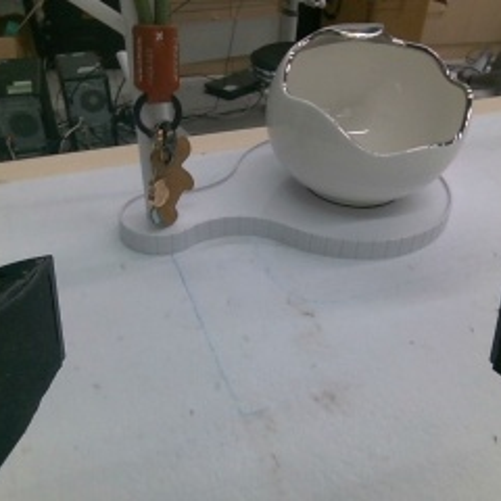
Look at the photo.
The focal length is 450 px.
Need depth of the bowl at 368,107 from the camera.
14 in
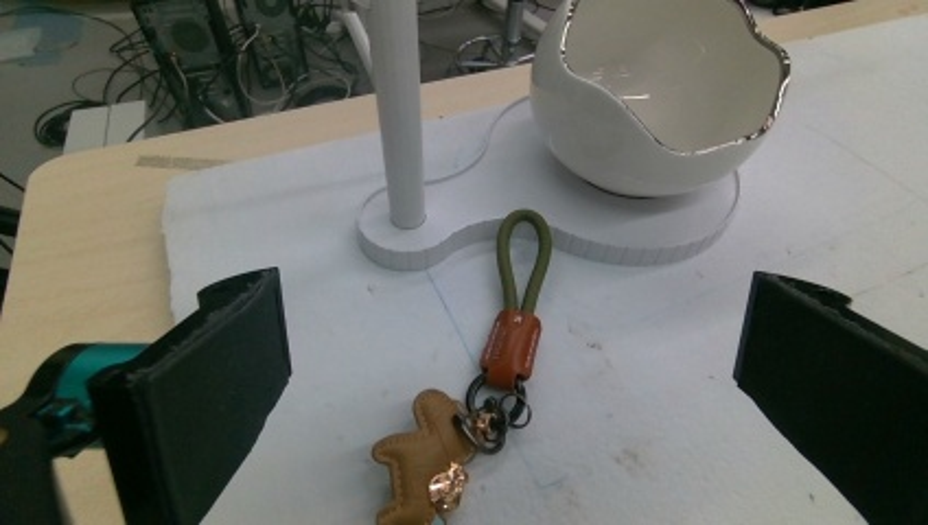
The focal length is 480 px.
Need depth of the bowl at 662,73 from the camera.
12 in
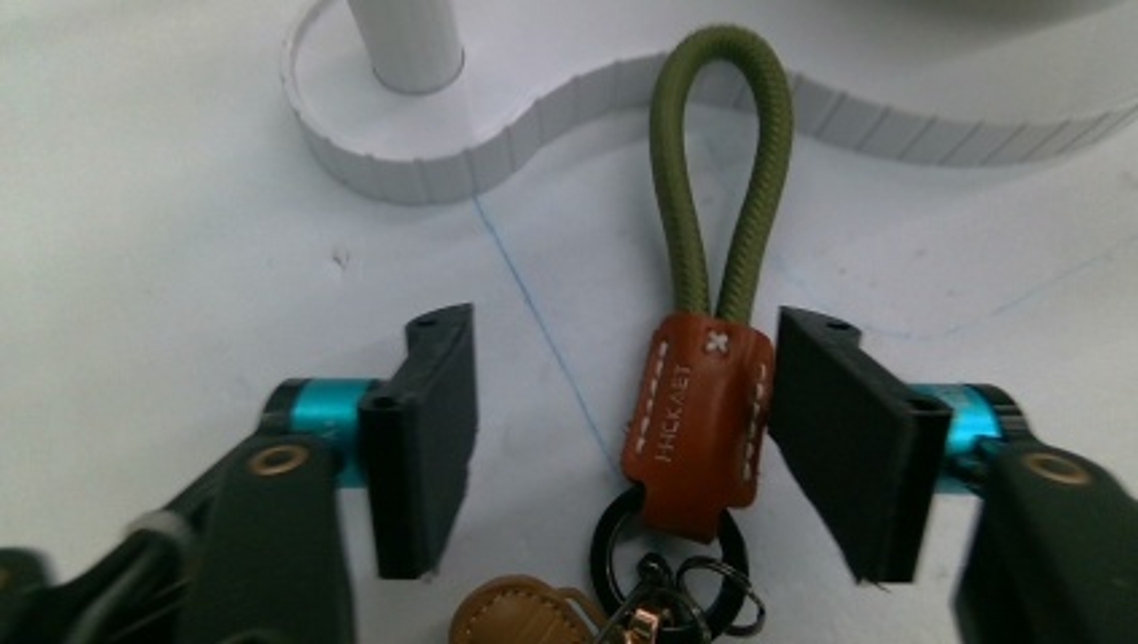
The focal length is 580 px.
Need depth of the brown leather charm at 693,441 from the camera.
4 in
